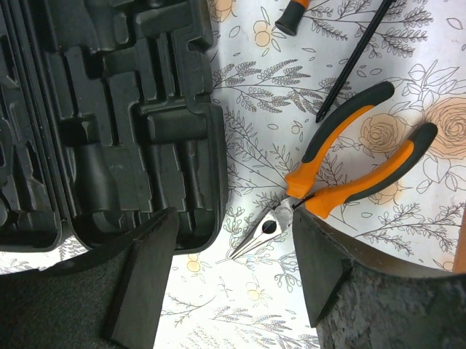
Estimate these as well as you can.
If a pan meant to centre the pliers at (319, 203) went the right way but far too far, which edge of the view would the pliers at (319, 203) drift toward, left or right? Left
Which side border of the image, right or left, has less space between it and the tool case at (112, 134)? Left
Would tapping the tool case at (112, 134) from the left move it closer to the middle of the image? Yes
